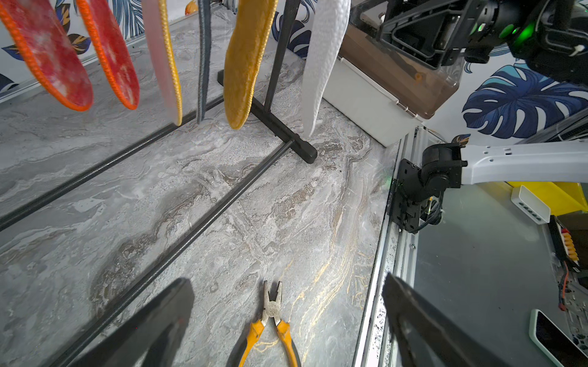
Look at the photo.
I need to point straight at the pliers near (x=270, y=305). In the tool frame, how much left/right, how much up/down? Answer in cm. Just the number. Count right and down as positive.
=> -2.9, 22.5
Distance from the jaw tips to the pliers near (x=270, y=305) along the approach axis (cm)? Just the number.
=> 13.4
